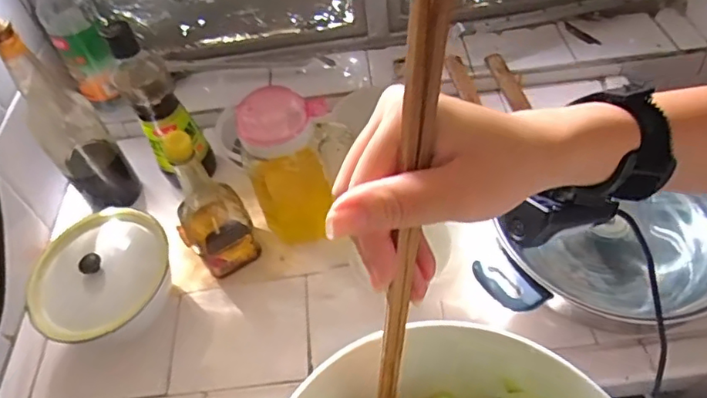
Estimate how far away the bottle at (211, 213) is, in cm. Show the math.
Opposite edges: (160, 135), (241, 268)
Real size ≈ 17.1 cm
Size in the image = √((241 - 160)² + (268 - 135)²) = 156 px
Focal length ≈ 540 px
Distance from the camera = focal length × real size / size in the image = 540 × 17.1 / 156 = 59.2 cm
